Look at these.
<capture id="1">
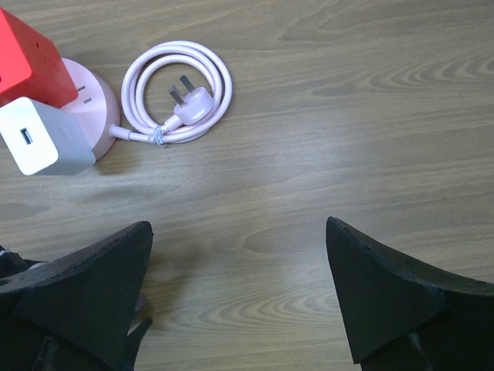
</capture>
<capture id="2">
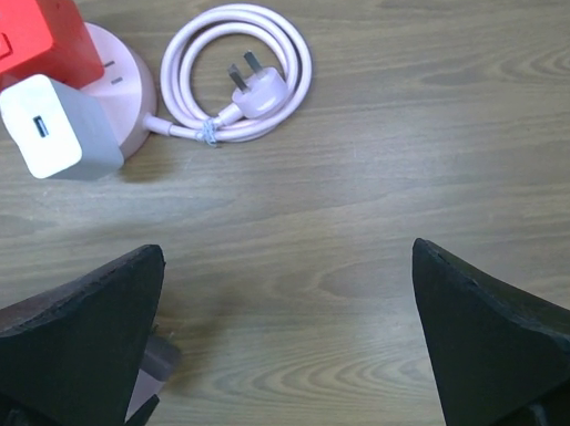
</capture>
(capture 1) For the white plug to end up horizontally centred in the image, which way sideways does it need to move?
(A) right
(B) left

(A)

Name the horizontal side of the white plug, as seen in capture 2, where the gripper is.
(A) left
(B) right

(B)

